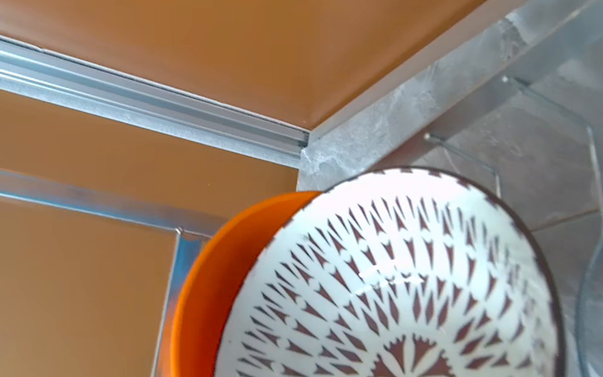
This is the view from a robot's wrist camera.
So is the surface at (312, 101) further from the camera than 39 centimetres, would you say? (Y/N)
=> Y
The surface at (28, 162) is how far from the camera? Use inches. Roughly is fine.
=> Roughly 18 inches.
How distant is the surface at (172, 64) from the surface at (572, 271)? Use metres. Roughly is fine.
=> Close to 0.40 metres.
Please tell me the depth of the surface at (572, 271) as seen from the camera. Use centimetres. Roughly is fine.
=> 17 centimetres, roughly.
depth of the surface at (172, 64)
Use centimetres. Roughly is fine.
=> I'd say 45 centimetres.
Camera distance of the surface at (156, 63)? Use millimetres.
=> It's roughly 447 millimetres from the lens.
